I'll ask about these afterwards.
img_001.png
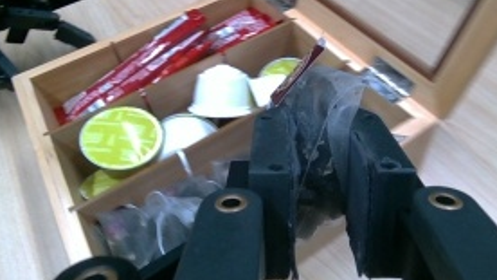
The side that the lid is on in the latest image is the right.
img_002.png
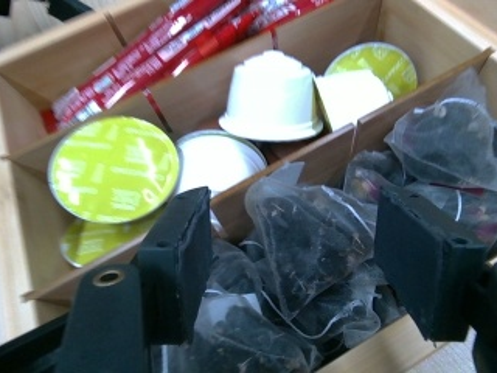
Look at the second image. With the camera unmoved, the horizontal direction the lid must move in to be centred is right.
